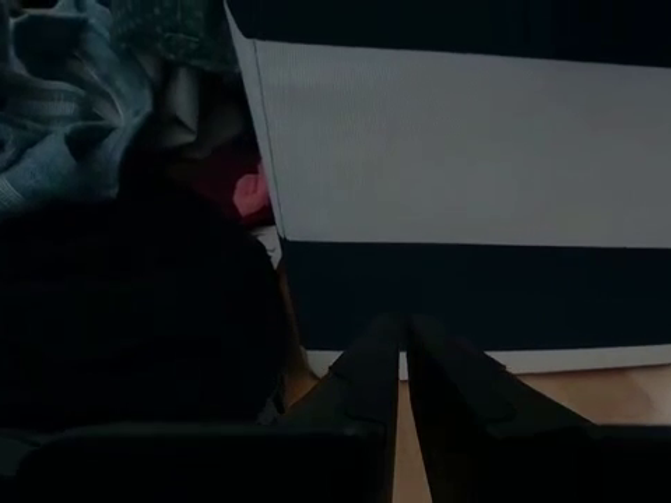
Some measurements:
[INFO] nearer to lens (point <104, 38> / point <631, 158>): point <631, 158>
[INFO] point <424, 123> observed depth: 4.9 inches
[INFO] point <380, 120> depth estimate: 4.9 inches
